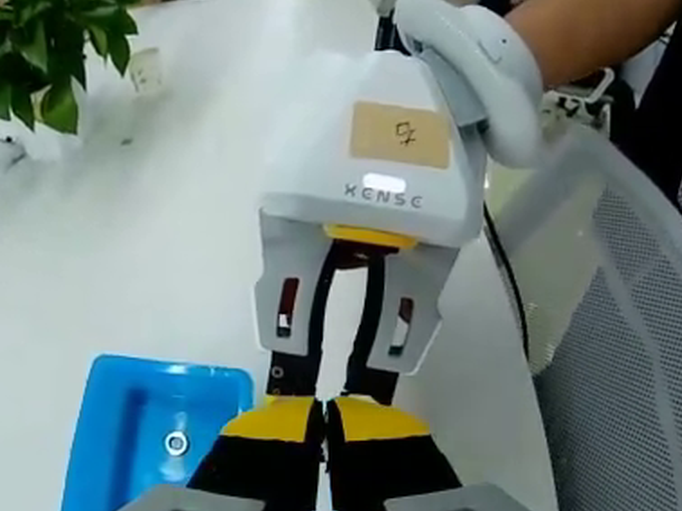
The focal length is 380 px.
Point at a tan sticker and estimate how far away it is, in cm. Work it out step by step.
Location: (399, 134)
Edges: (353, 128), (448, 140)
Span in the image = sqrt((448 - 353)^2 + (140 - 128)^2) = 96 px
Physical span: about 2.5 cm
Depth = focal length * physical span / span in the image = 380 * 2.5 / 96 = 9.9 cm
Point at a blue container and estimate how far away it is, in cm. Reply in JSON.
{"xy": [147, 408], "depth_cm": 25.4}
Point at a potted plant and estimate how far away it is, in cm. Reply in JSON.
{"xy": [18, 62], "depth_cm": 33.5}
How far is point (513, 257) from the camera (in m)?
0.372
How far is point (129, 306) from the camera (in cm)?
32.6
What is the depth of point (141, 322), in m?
0.314
